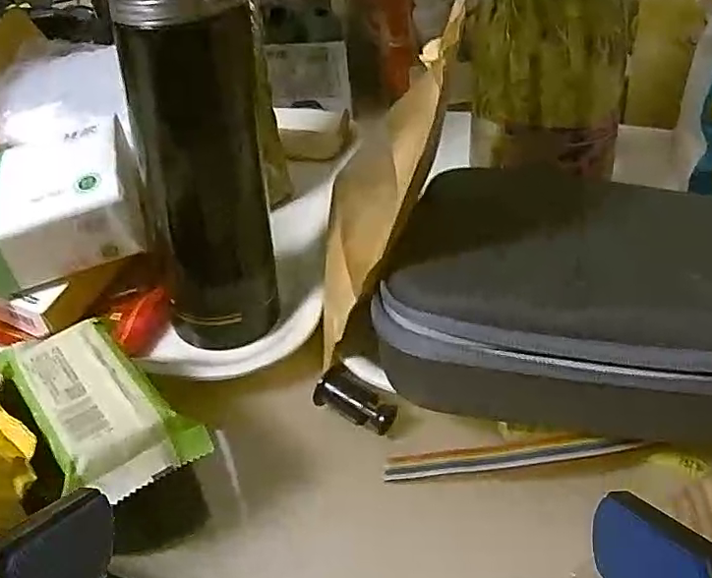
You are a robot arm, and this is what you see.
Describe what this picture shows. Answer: A cluttered table holds a black flask, a dark zip-up case, some packets and boxes, a small black cylindrical part and a strip of coloured wires, with the gripper's two tips at the bottom corners.
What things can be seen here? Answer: Black flask, dark zip case, green-and-white packet, white box, striped ribbon cable, small black cylinder
Q: distance between the point at column 236, row 434 and the table at column 368, row 561? Answer: 10.0 cm
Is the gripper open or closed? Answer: Open
Judging from the image, how far is the point at column 600, row 95 from the point at column 105, row 164? Answer: 31.2 cm
